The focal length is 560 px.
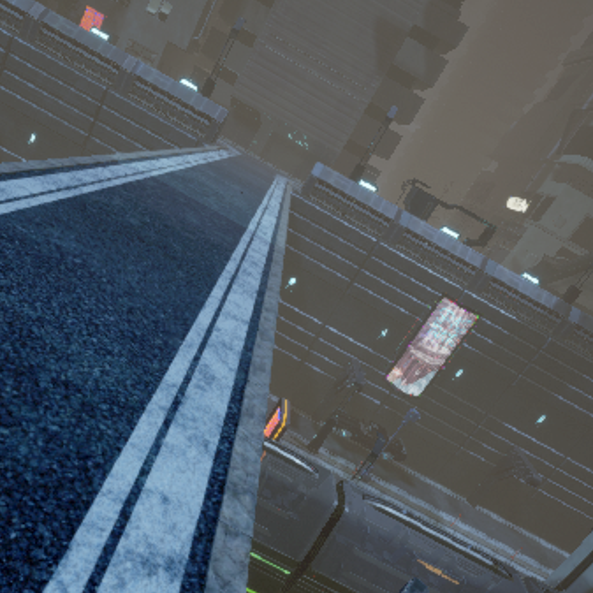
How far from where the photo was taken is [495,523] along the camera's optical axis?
38067 mm

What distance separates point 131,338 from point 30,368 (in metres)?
1.48

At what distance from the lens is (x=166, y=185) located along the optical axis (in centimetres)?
1422

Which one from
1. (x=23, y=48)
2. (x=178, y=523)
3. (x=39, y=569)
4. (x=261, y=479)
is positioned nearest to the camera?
(x=39, y=569)

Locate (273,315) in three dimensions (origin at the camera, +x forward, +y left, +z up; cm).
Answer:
(900, 42, -34)

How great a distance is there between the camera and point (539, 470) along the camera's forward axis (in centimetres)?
3849

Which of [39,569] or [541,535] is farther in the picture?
[541,535]

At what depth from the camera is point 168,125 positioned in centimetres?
3267

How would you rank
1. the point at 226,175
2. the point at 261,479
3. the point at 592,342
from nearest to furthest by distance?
the point at 261,479 → the point at 226,175 → the point at 592,342

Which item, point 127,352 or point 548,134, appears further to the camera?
point 548,134

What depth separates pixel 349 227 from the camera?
3429 centimetres

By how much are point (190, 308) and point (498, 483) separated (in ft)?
122

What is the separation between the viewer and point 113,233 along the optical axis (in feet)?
27.8

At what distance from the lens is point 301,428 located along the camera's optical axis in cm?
3500

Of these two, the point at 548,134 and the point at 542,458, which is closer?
the point at 542,458

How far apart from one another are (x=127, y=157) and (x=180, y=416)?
11532 mm

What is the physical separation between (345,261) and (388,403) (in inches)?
388

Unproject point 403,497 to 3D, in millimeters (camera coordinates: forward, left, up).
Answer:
(34284, -6278, -12274)

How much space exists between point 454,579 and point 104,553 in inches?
799

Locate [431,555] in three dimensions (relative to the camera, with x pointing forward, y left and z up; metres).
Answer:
(22.17, -5.17, -10.22)

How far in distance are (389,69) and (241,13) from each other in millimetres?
12050

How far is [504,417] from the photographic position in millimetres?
37724

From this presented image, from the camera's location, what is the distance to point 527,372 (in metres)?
36.7
